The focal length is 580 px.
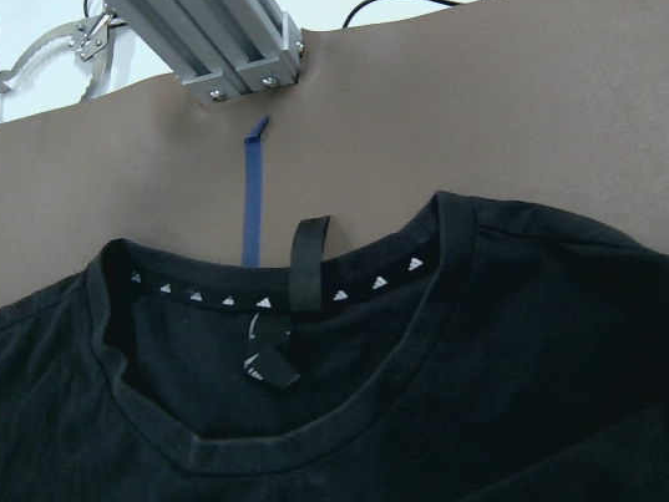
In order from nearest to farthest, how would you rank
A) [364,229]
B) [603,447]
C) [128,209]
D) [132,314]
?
[603,447], [364,229], [132,314], [128,209]

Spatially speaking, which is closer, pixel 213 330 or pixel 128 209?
pixel 213 330

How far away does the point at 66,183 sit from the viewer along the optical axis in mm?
365

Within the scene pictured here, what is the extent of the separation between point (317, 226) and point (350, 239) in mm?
19

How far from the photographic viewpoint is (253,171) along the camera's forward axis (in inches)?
12.48

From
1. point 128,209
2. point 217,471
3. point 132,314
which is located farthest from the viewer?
point 128,209

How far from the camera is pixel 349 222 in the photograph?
288 mm

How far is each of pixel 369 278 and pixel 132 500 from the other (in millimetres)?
147

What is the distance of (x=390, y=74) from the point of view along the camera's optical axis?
1.008 feet

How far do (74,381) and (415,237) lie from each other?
0.190 metres

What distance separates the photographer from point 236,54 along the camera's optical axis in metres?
0.301

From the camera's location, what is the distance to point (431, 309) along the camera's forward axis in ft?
0.819

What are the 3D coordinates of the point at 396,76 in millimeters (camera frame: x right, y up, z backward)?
(33, 93, -305)

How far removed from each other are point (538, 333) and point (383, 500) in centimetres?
9.1

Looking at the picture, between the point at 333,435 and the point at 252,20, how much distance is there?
7.74 inches

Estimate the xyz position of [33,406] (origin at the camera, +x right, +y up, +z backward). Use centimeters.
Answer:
(-15.6, -8.1, -30.6)

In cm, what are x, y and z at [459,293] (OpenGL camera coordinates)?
(5.4, -1.8, -24.7)

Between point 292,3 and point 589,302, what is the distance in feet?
1.269

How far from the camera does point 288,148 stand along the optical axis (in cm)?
31.4

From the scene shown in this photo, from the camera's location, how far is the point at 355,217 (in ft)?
0.942

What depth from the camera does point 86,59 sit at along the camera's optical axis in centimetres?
54.9

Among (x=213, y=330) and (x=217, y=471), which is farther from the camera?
(x=213, y=330)

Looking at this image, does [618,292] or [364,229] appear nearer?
[618,292]
